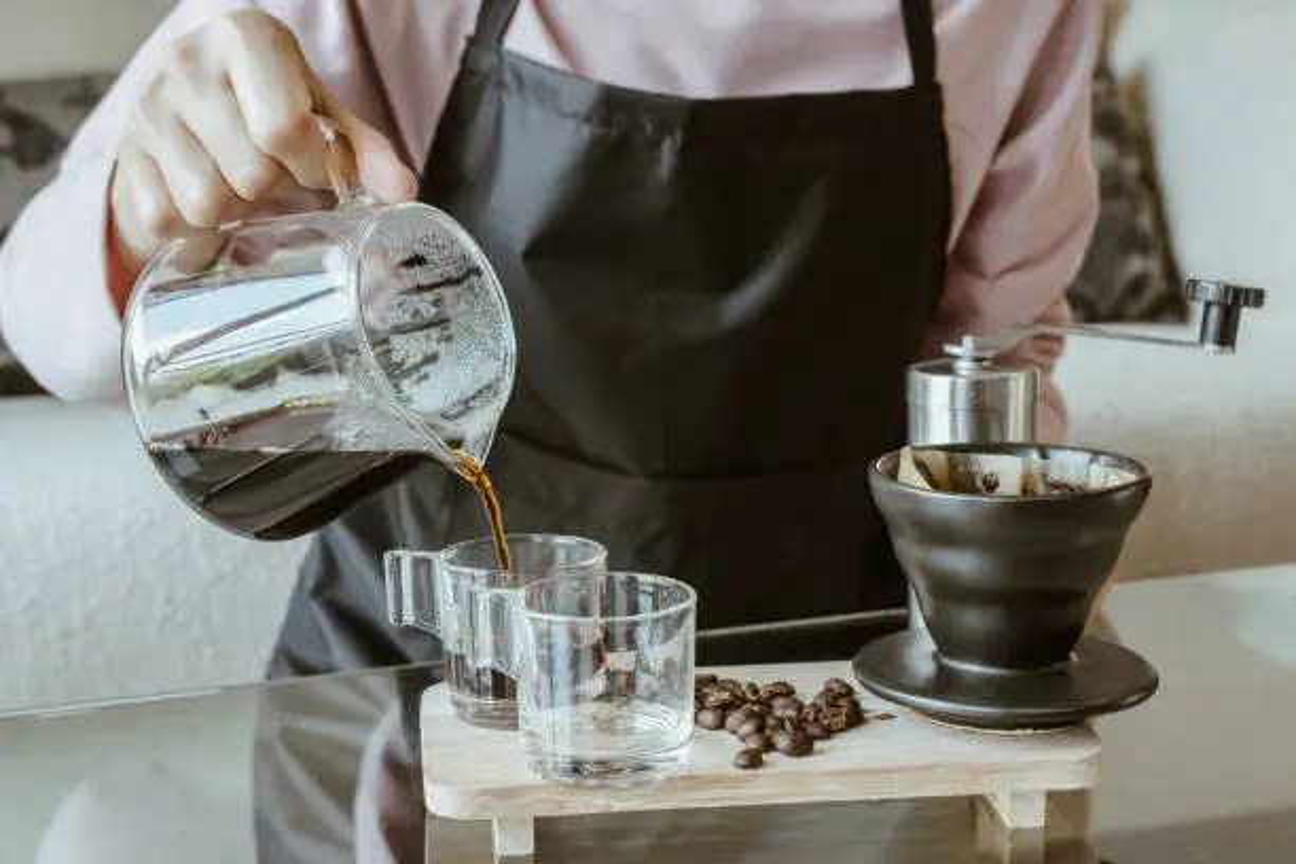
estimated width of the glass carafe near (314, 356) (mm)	124
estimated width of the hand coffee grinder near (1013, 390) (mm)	51
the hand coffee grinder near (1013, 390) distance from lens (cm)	127.6
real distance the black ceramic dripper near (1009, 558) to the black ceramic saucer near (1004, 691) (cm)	5.9
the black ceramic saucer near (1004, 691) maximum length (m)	0.122
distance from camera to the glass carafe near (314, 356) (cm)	112.0
